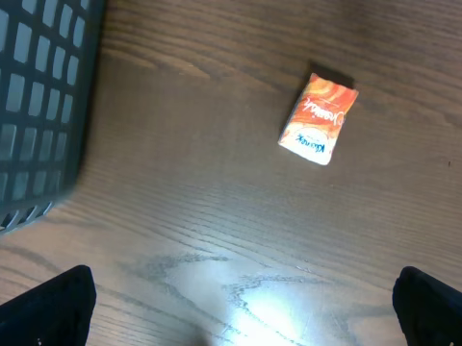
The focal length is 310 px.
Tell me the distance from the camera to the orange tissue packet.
The depth is 28.6 cm.
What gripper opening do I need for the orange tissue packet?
I'd estimate 4.7 cm.
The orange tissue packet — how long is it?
I'd put the orange tissue packet at 7.3 cm.
